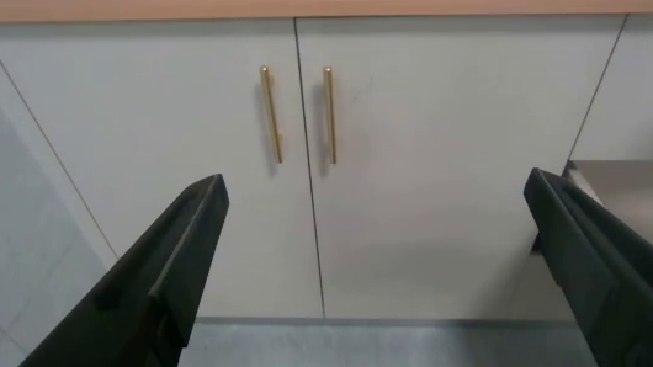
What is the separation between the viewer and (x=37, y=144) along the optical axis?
62.0 cm

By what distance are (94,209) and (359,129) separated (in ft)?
1.538

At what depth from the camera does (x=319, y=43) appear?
19.36 inches

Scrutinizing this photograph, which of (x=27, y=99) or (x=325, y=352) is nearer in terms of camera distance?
(x=27, y=99)

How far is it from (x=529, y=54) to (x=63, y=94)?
60.3 cm

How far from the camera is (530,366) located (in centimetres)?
84.4

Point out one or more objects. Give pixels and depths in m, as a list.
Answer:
- grey floor (375, 345): 0.903 m

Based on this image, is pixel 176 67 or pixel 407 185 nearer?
pixel 176 67

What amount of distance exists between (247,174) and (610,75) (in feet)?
1.679

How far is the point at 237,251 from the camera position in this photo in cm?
74.1

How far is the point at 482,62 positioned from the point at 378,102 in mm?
137

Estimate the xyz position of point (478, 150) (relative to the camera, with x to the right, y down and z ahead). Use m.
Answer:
(0.221, -0.047, 0.575)

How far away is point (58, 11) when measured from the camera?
1.601 feet

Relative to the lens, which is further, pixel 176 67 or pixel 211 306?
pixel 211 306

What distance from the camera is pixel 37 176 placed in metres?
0.641

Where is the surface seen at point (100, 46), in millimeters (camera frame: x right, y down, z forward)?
(-275, -167, 516)

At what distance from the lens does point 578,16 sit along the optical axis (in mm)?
450

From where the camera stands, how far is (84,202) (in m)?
0.687
